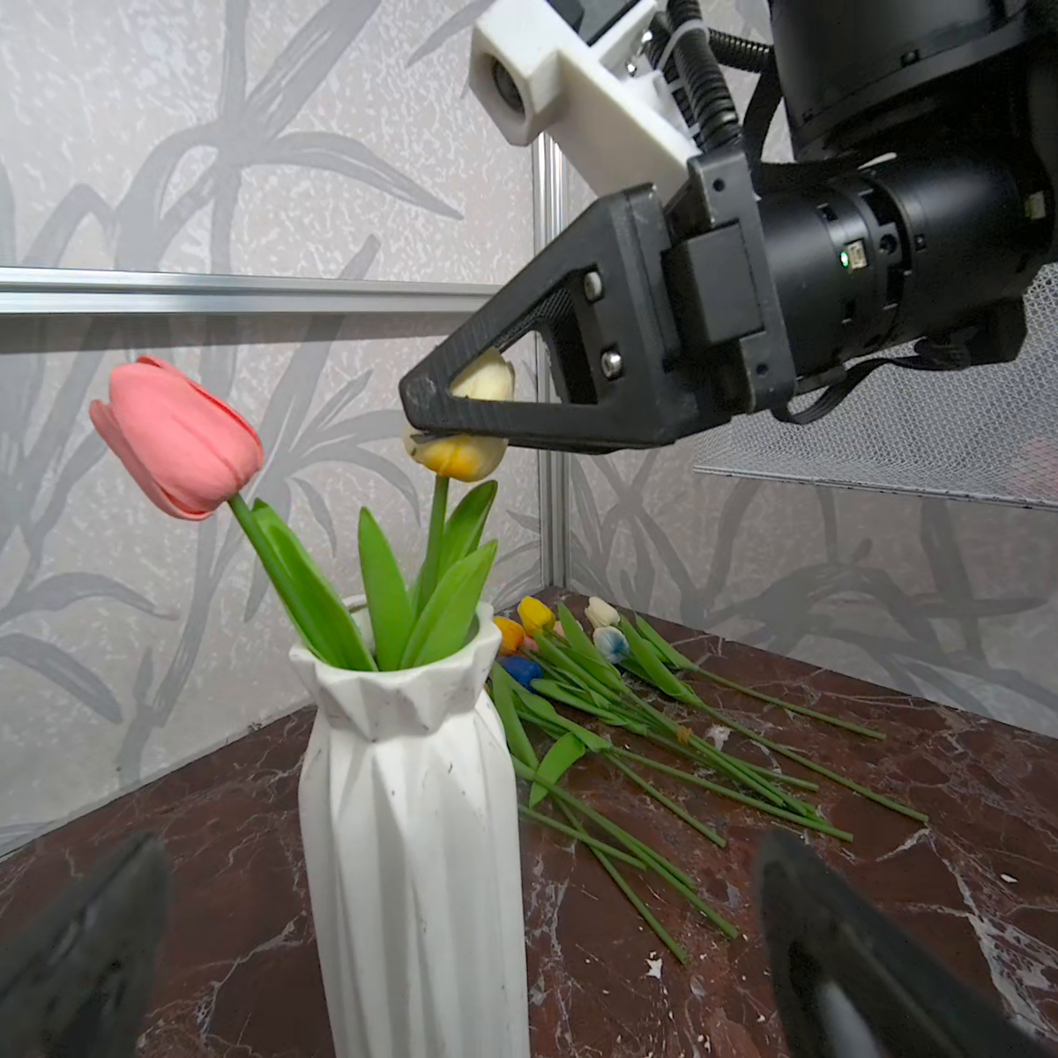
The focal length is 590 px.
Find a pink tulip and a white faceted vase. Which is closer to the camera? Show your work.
Pink tulip: at (183, 443), depth ≈ 16.1 cm
White faceted vase: at (406, 780), depth ≈ 18.7 cm
Comparison: 16.1 < 18.7
Closer: pink tulip
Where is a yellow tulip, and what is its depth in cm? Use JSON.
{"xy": [459, 457], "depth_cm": 19.6}
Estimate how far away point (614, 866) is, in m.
0.410
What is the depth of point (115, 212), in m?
0.486
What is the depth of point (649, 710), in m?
0.543
